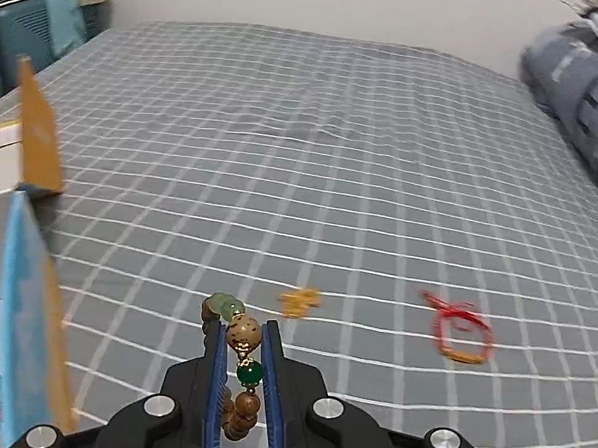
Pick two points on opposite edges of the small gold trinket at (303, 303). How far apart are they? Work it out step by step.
True size ~ 3.7 cm
Endpoints: (280, 303), (319, 303)
Size in the image = 319 - 280 = 39 px
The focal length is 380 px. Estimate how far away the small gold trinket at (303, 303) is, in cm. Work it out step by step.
Distance from the camera = focal length * true size / size in the image = 380 * 3.7 / 39 = 36.1 cm
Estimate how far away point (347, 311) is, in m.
0.340
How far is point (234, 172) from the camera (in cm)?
53.0
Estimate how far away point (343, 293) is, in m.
0.356
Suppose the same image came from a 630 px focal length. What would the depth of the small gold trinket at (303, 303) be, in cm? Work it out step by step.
Distance from the camera = focal length * true size / size in the image = 630 * 3.7 / 39 = 59.8 cm
